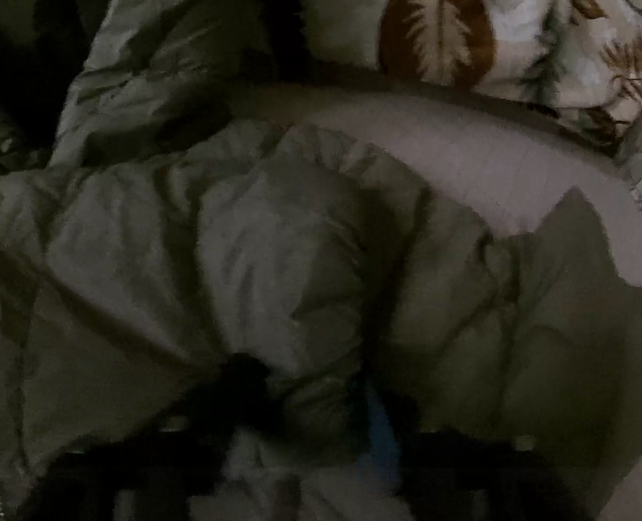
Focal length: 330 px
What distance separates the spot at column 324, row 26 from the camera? Maybe 24.1 cm.
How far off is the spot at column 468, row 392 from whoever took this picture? It's 12.9 cm away.
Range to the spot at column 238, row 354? Depth: 10.9 cm.
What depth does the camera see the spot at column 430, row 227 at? Roughly 18.3 cm.
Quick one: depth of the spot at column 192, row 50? Close to 15.6 cm.
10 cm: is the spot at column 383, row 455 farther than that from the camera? no
